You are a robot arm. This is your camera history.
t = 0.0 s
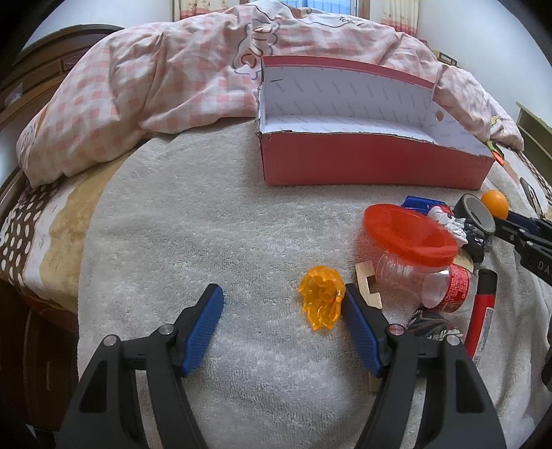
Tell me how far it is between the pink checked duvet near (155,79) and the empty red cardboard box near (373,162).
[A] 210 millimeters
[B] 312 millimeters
B
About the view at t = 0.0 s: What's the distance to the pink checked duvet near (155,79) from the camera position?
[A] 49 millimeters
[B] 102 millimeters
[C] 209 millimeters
C
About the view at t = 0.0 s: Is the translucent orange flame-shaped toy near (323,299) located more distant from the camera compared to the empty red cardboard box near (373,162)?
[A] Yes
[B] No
B
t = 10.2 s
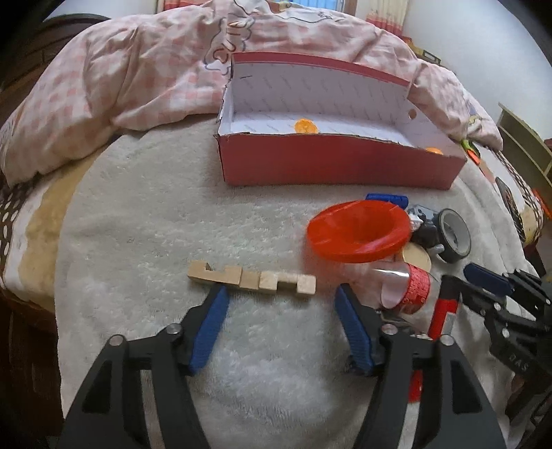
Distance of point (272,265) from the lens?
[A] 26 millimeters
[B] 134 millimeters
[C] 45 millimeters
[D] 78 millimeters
B
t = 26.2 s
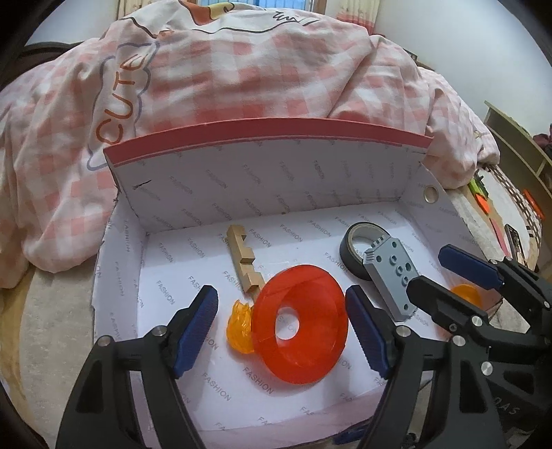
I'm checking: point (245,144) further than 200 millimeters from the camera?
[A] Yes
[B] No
B
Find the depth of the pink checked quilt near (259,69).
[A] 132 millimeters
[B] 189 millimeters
A
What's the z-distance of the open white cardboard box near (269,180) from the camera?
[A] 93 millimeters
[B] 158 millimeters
B
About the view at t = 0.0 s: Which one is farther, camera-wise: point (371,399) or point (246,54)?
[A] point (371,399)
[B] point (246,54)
B
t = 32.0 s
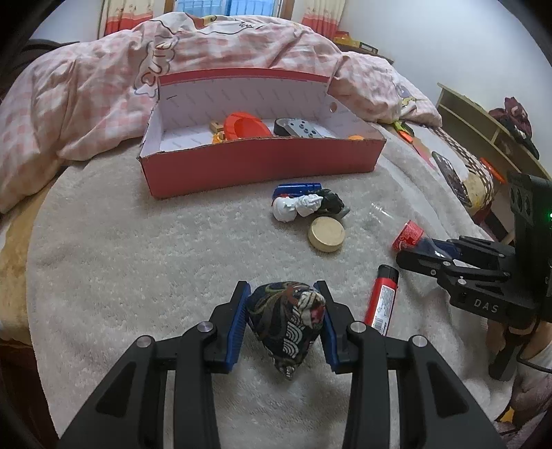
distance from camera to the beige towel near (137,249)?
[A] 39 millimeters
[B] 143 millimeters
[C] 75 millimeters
B
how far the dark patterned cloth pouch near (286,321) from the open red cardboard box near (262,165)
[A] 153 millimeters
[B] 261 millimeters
A
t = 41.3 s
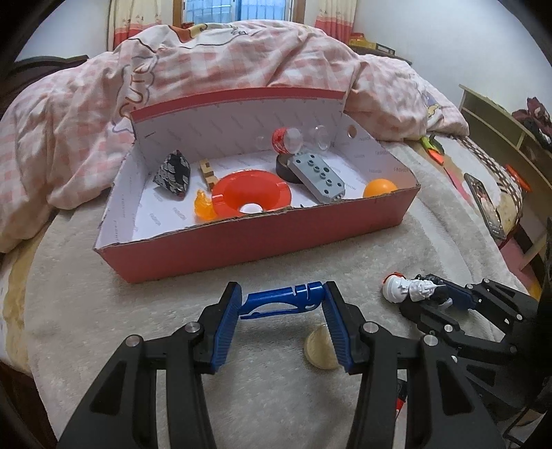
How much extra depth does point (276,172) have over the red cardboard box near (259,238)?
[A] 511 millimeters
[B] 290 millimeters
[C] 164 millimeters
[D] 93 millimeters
D
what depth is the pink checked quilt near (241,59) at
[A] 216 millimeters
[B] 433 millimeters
A
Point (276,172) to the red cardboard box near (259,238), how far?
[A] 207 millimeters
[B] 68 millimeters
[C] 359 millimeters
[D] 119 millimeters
D
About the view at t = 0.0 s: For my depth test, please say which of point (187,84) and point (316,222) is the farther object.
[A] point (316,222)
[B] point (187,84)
B
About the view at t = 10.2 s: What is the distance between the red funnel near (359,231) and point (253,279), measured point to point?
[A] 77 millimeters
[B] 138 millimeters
A
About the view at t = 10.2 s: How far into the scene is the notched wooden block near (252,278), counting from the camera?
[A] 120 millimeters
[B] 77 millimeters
A
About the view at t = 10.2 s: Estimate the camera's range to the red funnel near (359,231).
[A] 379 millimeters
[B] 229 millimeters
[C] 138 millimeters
C
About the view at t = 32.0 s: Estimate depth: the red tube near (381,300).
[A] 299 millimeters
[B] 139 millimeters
B
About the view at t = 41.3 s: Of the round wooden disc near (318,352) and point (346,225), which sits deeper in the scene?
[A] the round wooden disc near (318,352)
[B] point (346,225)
B
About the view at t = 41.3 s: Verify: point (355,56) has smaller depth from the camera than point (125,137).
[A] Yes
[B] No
B
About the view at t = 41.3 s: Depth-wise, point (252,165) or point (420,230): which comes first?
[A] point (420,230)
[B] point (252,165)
A
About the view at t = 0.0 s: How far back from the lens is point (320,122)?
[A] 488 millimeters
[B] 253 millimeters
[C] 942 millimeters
B
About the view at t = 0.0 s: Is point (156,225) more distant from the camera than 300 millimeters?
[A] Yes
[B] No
B
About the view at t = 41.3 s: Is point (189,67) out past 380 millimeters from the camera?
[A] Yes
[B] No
B
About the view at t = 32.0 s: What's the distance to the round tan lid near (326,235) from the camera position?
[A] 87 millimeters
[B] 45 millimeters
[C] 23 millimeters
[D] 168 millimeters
D
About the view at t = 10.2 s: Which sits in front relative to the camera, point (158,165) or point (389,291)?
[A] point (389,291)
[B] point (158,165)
A
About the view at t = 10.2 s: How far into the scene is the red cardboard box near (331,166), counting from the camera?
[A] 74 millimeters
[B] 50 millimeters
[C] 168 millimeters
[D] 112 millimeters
C
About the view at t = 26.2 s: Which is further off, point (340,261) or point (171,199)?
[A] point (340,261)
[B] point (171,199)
A
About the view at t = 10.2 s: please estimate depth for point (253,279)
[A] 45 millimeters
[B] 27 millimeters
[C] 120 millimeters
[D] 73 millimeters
C
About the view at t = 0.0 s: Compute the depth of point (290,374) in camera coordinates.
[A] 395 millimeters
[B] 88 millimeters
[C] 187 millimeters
B
